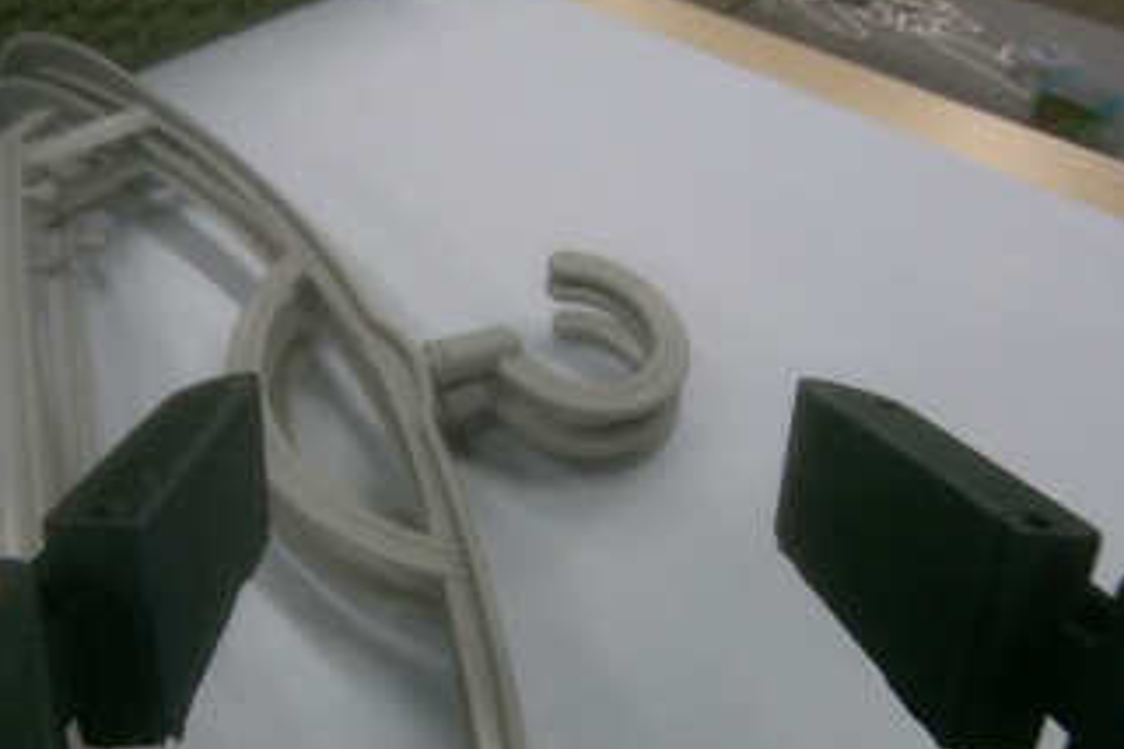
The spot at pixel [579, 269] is 2.0 cm above the table.
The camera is 19.5 cm above the table.
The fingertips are 10.7 cm off the table.
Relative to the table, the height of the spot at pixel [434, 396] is 2.2 cm.
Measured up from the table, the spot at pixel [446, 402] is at 1.6 cm.
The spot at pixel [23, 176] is 2.7 cm above the table.
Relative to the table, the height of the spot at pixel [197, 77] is 0.0 cm.
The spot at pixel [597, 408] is 1.9 cm above the table.
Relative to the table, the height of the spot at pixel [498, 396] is 1.5 cm.
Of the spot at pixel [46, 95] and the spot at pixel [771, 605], the spot at pixel [771, 605] is lower.
